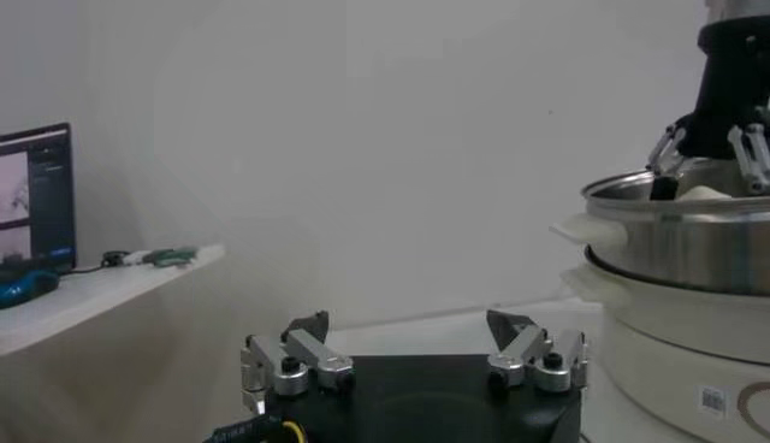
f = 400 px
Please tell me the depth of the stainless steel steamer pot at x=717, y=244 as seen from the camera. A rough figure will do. about 29 cm
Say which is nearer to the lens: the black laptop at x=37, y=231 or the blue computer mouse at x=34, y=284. the blue computer mouse
